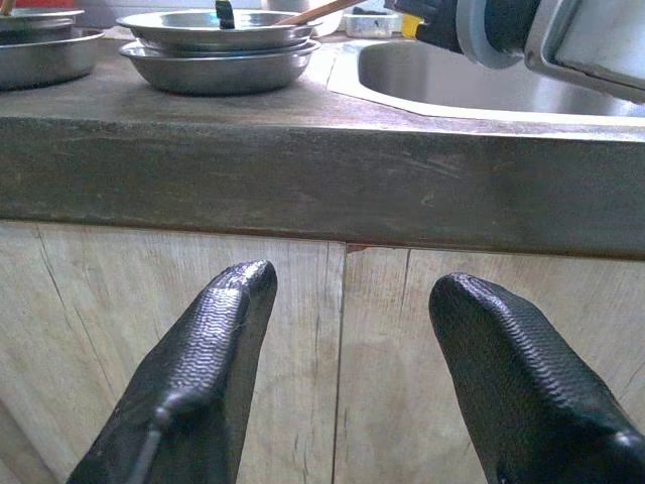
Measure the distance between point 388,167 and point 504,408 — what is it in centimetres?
21.4

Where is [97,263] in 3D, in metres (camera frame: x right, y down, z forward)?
(-0.209, 0.019, 0.374)

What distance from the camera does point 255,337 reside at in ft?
0.266

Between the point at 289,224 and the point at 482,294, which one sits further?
the point at 289,224

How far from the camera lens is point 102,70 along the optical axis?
0.375 metres

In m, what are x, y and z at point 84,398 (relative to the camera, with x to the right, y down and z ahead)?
(-0.327, 0.212, 0.555)

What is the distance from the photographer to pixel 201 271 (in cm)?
37.0

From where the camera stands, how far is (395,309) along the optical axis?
1.242 feet

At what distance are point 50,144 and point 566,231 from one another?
364 millimetres

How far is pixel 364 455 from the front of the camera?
573 millimetres

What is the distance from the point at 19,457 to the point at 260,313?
27.25 inches

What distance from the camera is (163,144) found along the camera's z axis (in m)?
0.269

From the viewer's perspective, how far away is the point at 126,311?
41.9 centimetres

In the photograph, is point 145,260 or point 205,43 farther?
point 145,260

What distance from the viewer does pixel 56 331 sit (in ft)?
1.488

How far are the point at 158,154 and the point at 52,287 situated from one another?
0.756 feet

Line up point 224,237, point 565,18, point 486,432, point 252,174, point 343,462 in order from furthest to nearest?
point 343,462 → point 224,237 → point 252,174 → point 565,18 → point 486,432

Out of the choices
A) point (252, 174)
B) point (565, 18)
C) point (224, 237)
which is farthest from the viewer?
point (224, 237)

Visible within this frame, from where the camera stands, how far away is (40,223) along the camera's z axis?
0.343 metres

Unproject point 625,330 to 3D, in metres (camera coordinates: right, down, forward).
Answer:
(0.277, 0.080, 0.374)

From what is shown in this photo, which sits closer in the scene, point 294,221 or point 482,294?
point 482,294

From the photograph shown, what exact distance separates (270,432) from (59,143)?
0.435 meters
